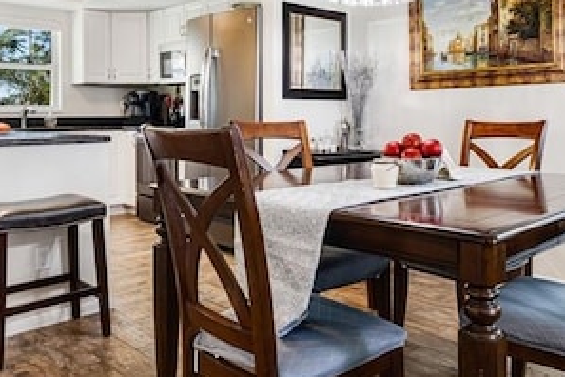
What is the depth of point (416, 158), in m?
1.978
